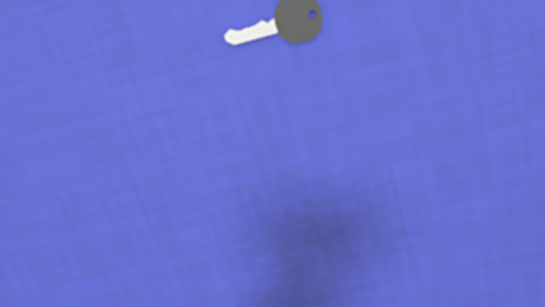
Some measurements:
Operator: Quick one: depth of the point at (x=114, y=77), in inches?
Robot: 10.1in.
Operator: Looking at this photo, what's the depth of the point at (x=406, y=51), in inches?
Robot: 9.8in.
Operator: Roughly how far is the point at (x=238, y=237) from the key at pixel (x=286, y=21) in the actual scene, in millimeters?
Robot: 116mm.
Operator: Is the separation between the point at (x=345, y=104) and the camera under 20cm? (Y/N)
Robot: N.
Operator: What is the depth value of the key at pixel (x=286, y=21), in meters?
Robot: 0.242m.
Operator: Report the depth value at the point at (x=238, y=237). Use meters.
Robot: 0.288m.
